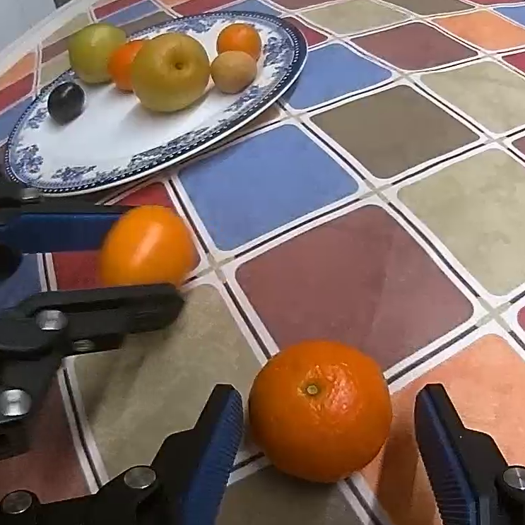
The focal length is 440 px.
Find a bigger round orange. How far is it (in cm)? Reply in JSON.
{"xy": [319, 404], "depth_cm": 10.3}
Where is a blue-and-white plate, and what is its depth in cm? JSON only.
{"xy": [119, 143], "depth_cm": 22.7}
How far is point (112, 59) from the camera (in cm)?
24.7
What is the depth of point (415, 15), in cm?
30.4
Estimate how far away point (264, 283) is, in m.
0.165
